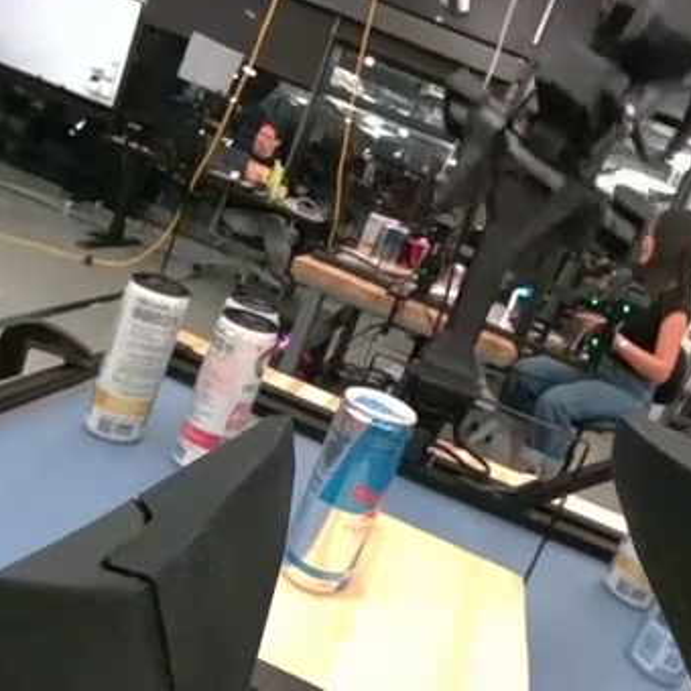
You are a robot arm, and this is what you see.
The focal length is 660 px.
What's the approach-axis offset to the can from the fingertips? (in inches) Tell me briefly.
=> About 10 in along the axis.
up or down, end-effector frame, gripper line to the can, how far
(in inches) Tell me briefly.
=> 7 in down in the wrist view.
Checking alignment with the can: does the arm go left or right? Tell me briefly.
=> Easy: left.
